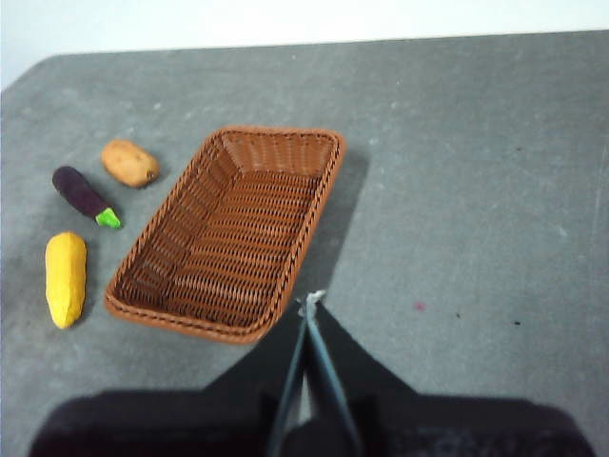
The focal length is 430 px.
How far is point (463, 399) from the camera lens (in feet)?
0.194

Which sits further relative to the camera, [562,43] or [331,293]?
[562,43]

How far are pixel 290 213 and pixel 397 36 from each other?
17.04 inches

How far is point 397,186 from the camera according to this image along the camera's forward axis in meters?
0.540

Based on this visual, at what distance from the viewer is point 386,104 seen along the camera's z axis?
0.649 meters

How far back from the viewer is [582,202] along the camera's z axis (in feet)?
1.549

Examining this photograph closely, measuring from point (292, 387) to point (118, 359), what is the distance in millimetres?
428

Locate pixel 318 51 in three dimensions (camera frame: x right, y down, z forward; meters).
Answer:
(0.011, -0.320, 0.786)

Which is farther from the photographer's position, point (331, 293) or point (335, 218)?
point (335, 218)

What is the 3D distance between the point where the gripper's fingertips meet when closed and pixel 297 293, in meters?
0.339

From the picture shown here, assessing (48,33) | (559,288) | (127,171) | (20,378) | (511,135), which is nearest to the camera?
(559,288)

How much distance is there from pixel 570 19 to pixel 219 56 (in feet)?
2.002

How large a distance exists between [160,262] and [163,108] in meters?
0.376

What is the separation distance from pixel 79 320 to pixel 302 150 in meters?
0.334

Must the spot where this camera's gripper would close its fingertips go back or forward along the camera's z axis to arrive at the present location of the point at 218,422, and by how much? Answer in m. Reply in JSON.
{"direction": "back", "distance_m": 0.080}

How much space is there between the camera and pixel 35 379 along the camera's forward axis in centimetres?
46.2

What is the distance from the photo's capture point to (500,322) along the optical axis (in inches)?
16.00

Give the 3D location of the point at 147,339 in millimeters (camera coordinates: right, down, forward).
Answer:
(-179, 122, 469)

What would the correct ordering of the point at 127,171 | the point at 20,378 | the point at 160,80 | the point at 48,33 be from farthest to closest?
the point at 48,33 > the point at 160,80 > the point at 127,171 > the point at 20,378

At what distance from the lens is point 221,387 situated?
0.256ft

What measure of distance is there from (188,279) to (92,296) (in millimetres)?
124

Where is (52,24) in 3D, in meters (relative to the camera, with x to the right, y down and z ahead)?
(-0.561, -0.440, 0.929)

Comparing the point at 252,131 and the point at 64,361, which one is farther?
the point at 252,131

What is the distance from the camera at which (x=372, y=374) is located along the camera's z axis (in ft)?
0.288

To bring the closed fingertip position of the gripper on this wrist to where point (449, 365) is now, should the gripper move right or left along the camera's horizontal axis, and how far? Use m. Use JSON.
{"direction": "right", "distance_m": 0.125}

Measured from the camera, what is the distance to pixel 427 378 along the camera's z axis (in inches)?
15.26

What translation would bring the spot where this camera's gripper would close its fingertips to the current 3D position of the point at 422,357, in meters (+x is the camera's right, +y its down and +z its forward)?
(0.103, 0.095, 0.266)
